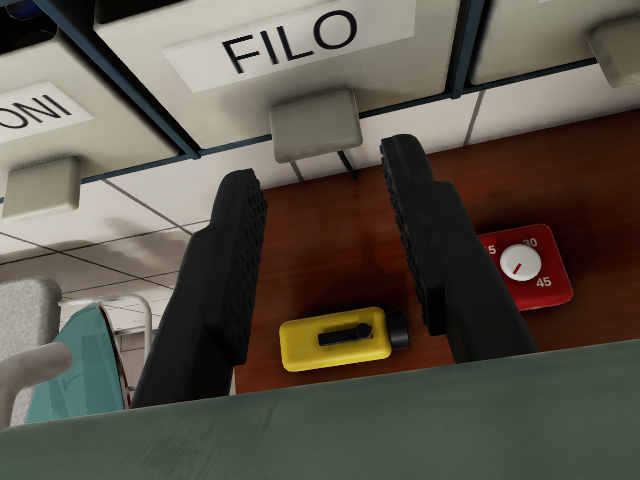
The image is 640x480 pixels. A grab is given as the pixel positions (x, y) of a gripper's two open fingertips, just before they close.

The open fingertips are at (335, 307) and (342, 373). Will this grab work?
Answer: Yes

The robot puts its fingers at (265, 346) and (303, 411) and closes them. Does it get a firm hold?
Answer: No

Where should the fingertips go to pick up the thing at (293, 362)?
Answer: [[339, 304], [351, 375]]

